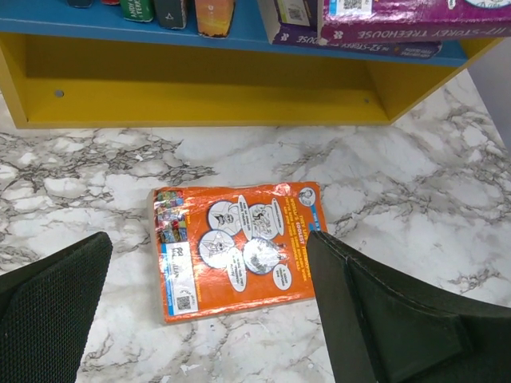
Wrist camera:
1. Is the blue board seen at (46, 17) found on the right side of the jaws from the camera's view? Return a boolean.
false
2. Is the target, the orange book seen at (230, 233), left or right of where the fingers are?
right
3. Exercise: find the lateral displacement from the fingertips to the top purple book seen at (357, 20).
right 9.6 cm
4. How far forward, along the gripper's axis, is the orange book seen at (230, 233) from the tips of the jaws?
~11.9 cm
5. How far should the end effector advance along its axis to be level with the top purple book seen at (357, 20)?
~15.2 cm
